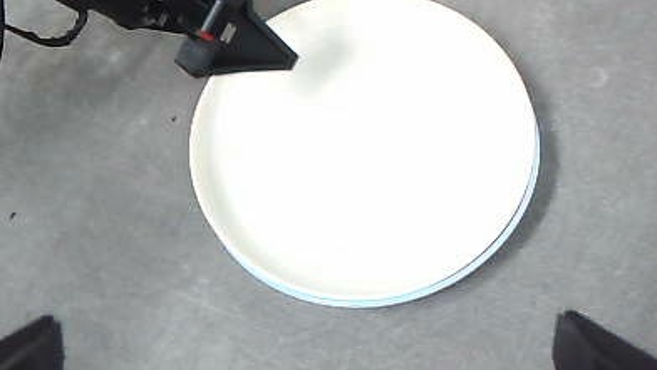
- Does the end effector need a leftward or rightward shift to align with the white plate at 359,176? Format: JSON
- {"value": "right"}
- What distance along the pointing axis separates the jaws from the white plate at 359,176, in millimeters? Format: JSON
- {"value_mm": 317}
